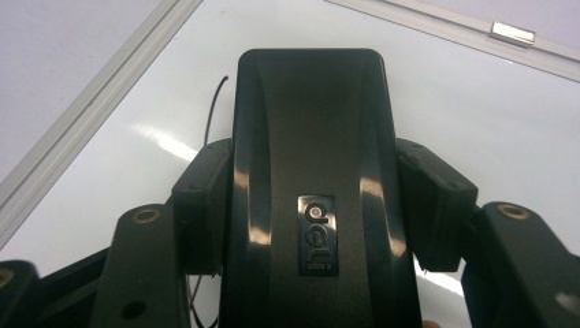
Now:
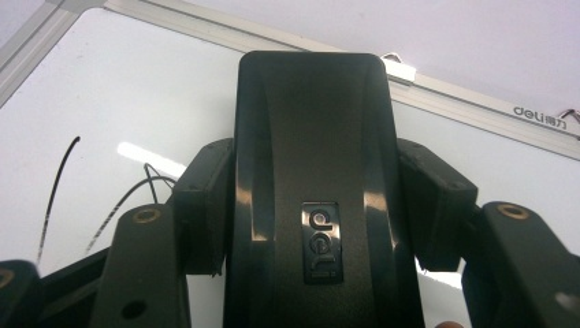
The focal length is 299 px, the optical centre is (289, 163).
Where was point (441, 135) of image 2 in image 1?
[558, 95]
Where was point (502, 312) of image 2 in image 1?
on the gripper
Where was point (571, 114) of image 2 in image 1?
out of view
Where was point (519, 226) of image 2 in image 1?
on the gripper
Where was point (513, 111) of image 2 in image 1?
out of view
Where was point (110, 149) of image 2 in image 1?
hidden
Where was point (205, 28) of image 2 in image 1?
out of view
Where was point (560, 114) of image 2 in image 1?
out of view
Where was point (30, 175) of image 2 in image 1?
[186, 106]
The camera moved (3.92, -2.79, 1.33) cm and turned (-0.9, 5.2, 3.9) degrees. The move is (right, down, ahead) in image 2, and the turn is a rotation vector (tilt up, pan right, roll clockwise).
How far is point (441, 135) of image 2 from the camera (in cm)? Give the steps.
Same point in image 1: (558, 95)
Lens distortion: small
Without the rotation = (558, 95) rotated by (0.9, -5.2, -3.9) degrees = (509, 79)
Shift in x = 509 - 441 = 68 px
Pixels from centre = 509 - 289 = 220 px
Depth = (focal length · move right - pixels from centre · move ahead) / shift = (299 · 3.92 - 220 · 1.33) / 68 = (1172.08 - 292.6) / 68 = 879.48 / 68 = 12.9 cm
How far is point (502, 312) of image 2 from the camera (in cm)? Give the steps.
Same point in image 1: it moves with the camera, so can't triangulate
Depth by eye ≈ 5.4 cm
